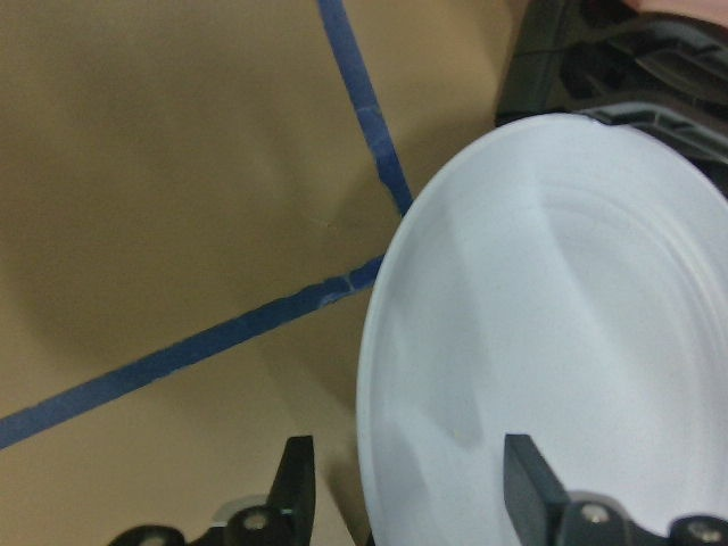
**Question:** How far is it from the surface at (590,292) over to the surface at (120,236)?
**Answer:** 17.9 cm.

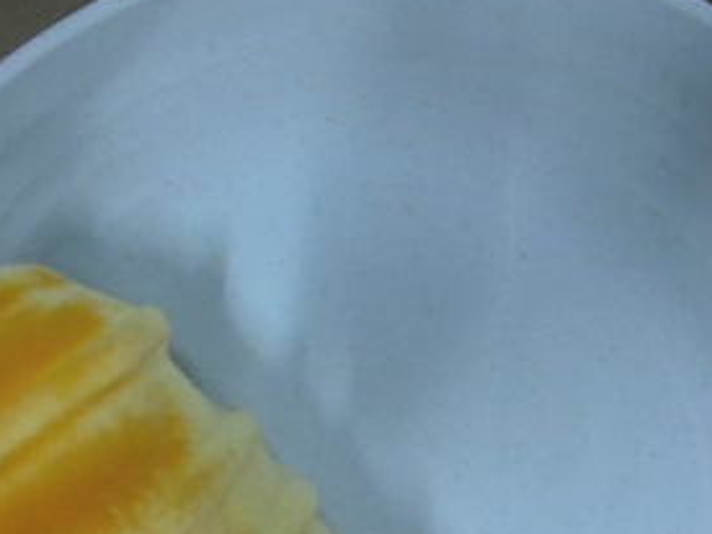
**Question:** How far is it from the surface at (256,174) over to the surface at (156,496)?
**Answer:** 5.9 cm.

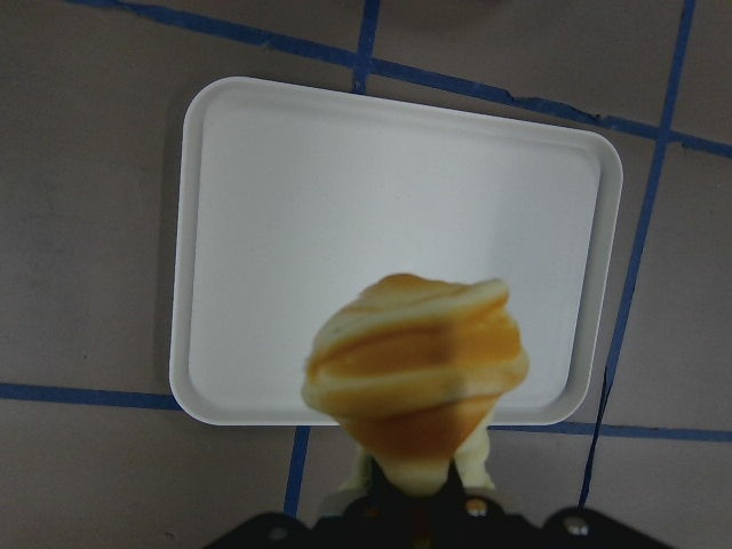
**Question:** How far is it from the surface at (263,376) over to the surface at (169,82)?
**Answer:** 19.6 cm.

